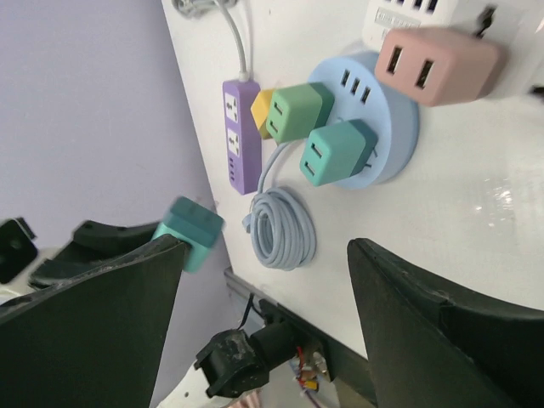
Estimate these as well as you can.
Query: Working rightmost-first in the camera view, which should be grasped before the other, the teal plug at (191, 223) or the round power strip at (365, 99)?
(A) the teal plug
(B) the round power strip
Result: B
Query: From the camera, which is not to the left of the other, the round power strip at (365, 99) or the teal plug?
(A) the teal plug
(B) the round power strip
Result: B
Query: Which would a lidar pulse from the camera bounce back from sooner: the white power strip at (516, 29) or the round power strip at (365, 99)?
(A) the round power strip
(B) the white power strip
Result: B
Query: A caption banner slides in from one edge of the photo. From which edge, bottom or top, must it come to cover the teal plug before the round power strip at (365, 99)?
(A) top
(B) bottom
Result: B
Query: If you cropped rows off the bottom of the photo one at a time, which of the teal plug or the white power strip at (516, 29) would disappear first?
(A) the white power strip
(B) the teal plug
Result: B
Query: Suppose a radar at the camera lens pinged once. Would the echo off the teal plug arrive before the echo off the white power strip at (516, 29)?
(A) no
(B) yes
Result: A
